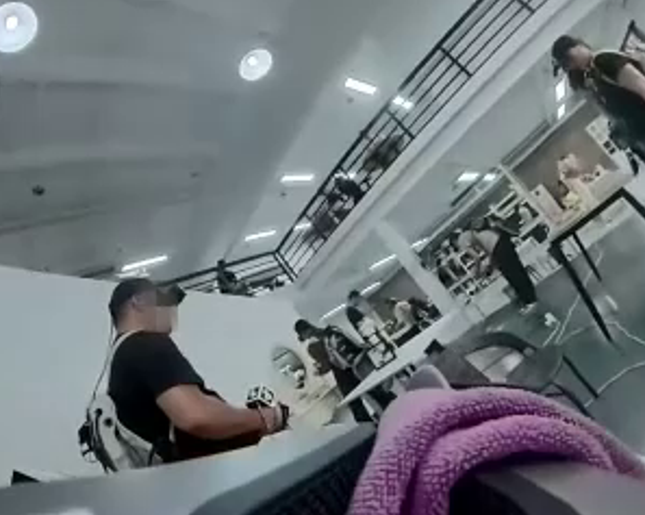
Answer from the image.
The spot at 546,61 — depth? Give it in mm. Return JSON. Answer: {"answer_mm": 3311}
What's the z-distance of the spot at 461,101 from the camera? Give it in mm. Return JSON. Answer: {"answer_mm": 3982}
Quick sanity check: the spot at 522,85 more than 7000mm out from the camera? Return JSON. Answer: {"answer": false}
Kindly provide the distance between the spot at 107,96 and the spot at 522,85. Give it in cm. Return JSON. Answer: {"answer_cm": 555.4}
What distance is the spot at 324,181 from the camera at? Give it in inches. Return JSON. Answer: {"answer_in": 254.6}
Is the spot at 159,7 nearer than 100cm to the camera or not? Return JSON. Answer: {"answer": false}
